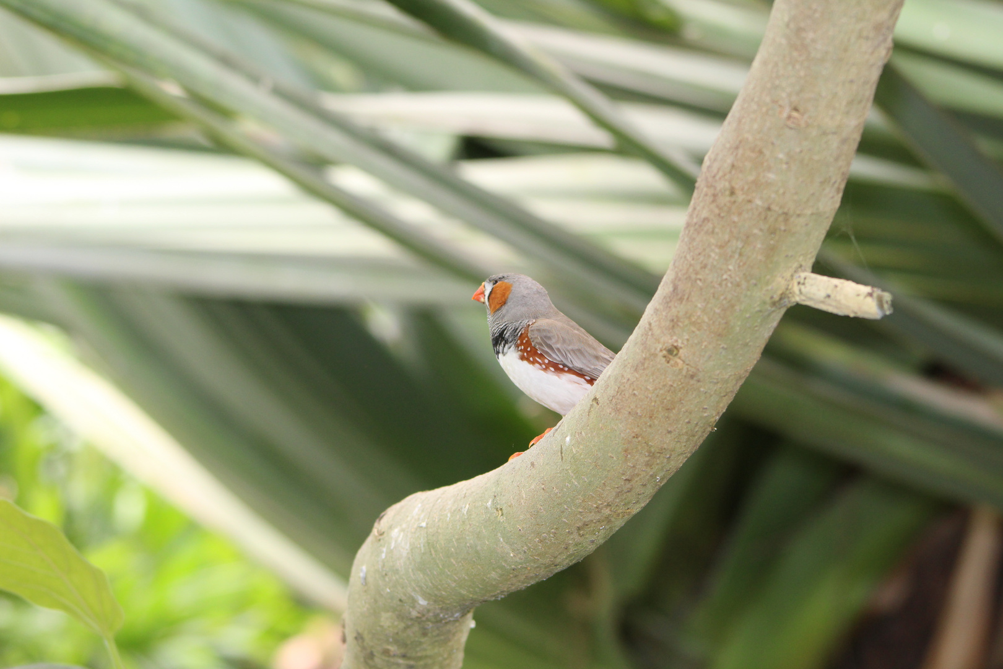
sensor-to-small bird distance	47.6cm
